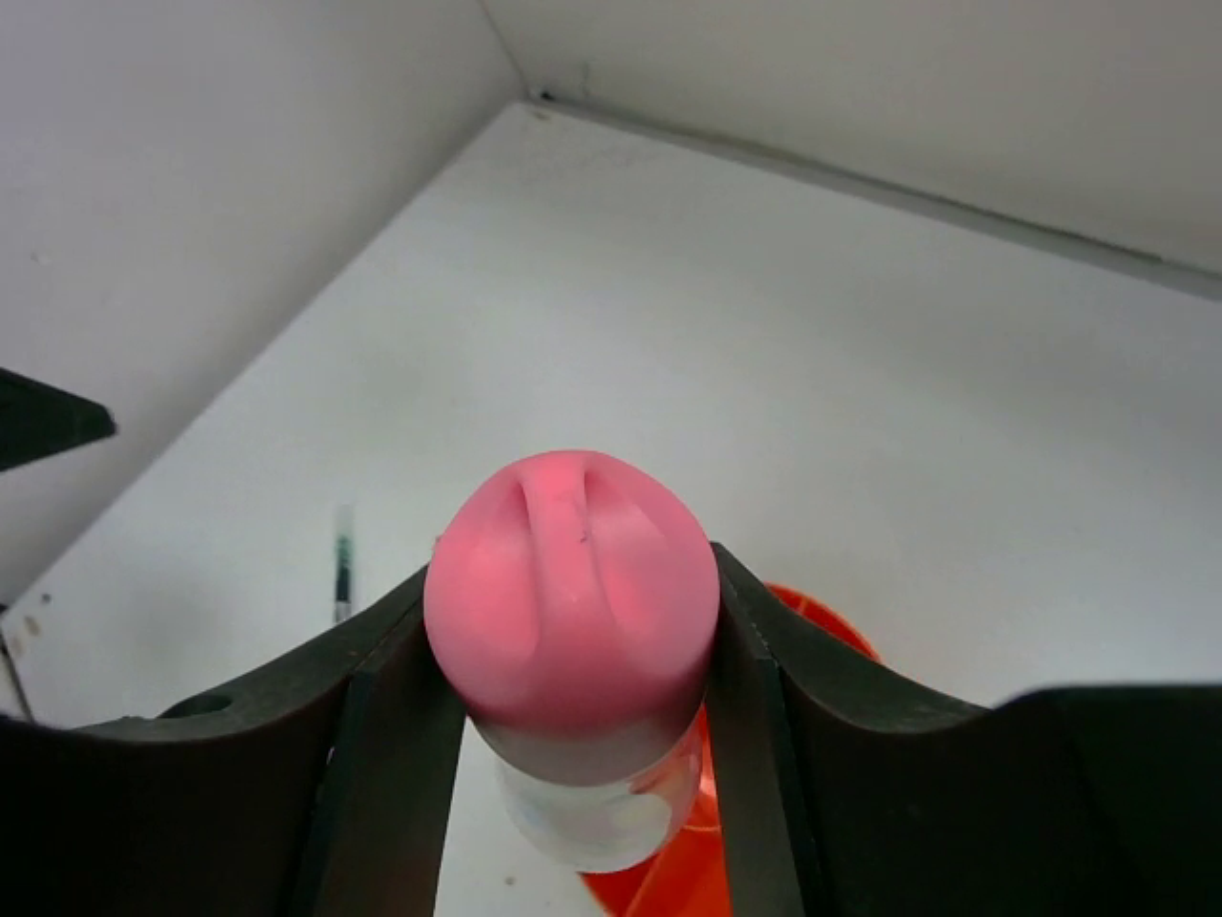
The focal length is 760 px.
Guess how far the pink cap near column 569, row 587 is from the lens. Roughly 9 centimetres
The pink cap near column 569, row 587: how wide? Roughly 4 centimetres
